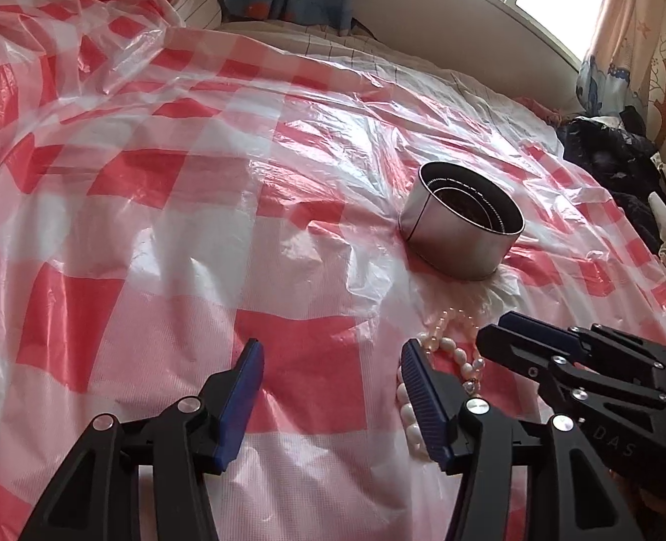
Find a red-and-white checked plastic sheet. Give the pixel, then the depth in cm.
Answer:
(182, 242), 14.2 cm

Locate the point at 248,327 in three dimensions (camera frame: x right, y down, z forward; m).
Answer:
(-0.036, 0.025, 0.128)

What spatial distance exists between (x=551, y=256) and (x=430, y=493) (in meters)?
0.263

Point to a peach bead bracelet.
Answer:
[453,317]

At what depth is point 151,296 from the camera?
0.395 ft

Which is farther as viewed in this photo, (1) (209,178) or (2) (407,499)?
(1) (209,178)

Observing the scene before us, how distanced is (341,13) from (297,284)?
0.928 metres

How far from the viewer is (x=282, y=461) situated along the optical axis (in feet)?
0.321

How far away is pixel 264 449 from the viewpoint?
0.326ft

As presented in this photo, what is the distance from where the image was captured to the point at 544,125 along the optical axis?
32.62 inches

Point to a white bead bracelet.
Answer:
[462,368]

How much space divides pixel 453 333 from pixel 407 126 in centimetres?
32.8

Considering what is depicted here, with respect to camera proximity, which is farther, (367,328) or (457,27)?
(457,27)

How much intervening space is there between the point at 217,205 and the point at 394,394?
0.136 meters

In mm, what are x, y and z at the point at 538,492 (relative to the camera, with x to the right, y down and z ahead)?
(53, 57, 50)

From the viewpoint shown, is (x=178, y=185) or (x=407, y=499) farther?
(x=178, y=185)

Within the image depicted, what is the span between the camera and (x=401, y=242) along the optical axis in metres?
0.222

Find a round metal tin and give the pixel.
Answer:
(462, 222)

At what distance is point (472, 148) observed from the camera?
41.0 centimetres

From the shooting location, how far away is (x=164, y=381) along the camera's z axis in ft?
0.332

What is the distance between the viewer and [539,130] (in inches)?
30.63
